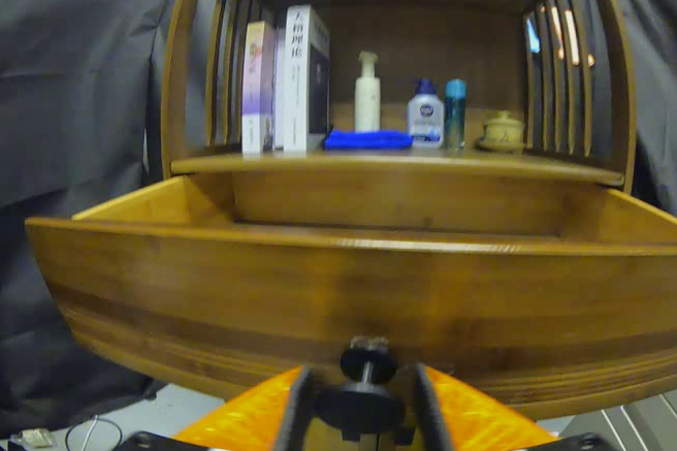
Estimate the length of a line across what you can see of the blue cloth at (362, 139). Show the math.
True size ≈ 13.3 cm
Opposite edges: (325, 139), (411, 139)
Apparent size = 411 − 325 = 86 px
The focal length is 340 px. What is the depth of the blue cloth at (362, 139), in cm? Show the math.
Depth = focal length × true size / apparent size = 340 × 13.3 / 86 = 52.6 cm
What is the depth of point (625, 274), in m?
0.127
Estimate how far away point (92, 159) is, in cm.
61.2
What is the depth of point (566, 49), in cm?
37.9
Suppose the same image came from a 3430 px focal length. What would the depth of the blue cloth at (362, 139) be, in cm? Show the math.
Depth = focal length × true size / apparent size = 3430 × 13.3 / 86 = 530.5 cm
